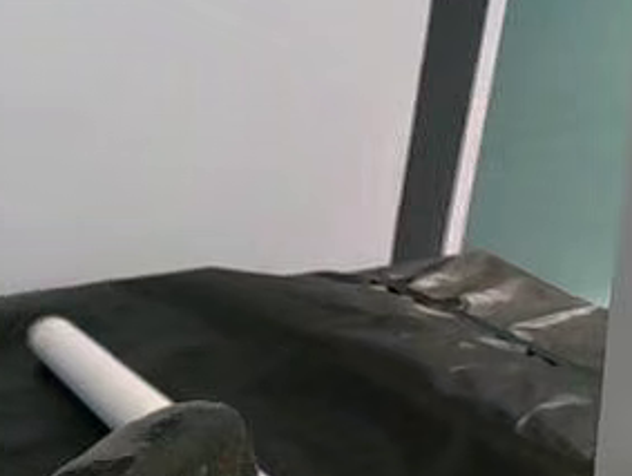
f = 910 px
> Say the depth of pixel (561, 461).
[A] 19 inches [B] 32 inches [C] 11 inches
[A] 19 inches
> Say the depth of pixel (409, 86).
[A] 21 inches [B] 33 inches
[B] 33 inches
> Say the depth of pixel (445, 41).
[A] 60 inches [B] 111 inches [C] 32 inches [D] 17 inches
[C] 32 inches
